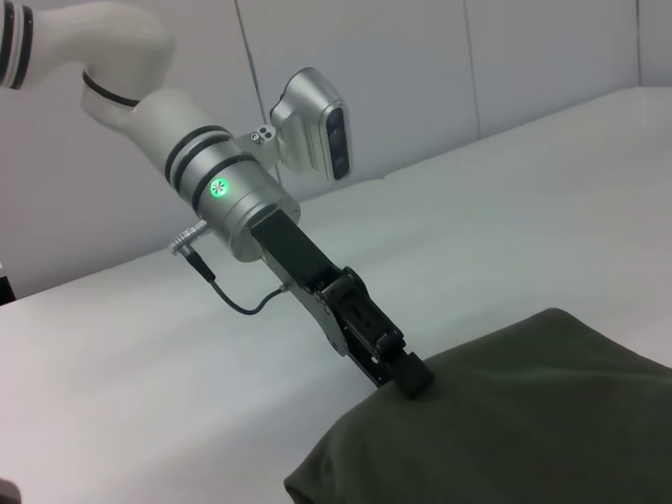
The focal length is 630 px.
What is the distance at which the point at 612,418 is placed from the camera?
0.36m

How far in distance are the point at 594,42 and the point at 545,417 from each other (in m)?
1.01

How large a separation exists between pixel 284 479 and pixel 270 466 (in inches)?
0.72

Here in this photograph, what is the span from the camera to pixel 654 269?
54.9 cm

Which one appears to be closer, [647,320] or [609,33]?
[647,320]

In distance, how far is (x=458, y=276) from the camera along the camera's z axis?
62.0cm

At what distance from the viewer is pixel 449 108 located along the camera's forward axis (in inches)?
42.74

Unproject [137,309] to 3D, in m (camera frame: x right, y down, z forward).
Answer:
(-0.231, 0.063, 0.719)

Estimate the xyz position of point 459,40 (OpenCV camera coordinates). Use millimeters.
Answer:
(193, -351, 1056)

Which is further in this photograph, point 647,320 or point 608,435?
point 647,320

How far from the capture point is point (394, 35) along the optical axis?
996 millimetres

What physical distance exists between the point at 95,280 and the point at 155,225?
119 millimetres

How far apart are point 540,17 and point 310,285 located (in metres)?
0.89

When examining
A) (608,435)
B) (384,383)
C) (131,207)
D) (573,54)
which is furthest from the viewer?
(573,54)

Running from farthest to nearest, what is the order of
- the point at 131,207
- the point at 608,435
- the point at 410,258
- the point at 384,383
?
1. the point at 131,207
2. the point at 410,258
3. the point at 384,383
4. the point at 608,435

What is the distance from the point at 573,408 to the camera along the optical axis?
375 mm

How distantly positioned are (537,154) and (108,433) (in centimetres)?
71.8

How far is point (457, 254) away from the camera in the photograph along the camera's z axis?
26.43 inches

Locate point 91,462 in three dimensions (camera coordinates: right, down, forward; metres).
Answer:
(-0.180, 0.151, 0.462)

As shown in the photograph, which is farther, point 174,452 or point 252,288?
point 252,288

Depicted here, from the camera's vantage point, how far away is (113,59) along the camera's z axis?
465 mm

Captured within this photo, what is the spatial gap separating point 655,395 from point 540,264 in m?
0.25

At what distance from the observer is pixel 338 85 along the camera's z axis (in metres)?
0.98
